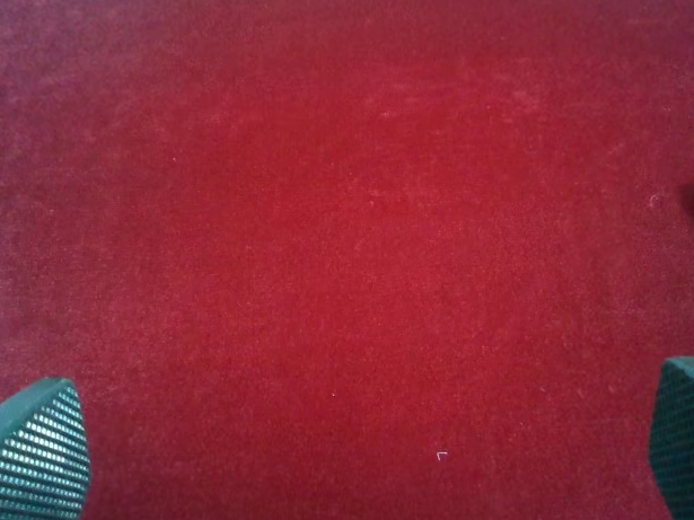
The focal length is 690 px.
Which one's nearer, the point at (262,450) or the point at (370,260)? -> point at (262,450)
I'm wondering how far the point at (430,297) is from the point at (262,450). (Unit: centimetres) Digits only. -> 13.0
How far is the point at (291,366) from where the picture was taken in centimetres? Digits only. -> 38.7
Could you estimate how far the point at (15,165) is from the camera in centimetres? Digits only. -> 47.6
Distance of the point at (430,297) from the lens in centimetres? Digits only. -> 40.7
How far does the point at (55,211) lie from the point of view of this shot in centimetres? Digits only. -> 45.3
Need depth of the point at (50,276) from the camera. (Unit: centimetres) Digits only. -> 42.5
